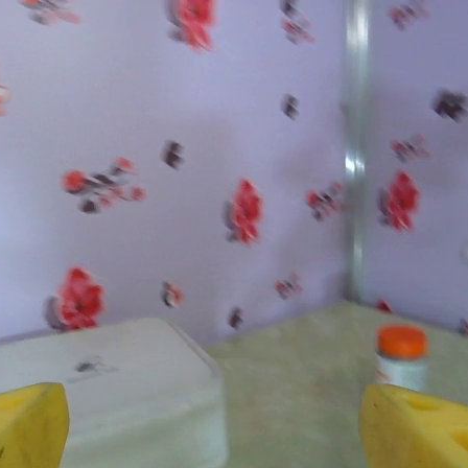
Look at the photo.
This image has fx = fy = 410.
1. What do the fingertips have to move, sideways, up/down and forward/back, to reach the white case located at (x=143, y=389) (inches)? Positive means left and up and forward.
(2.7, -9.7, 8.6)
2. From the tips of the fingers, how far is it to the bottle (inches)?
16.3
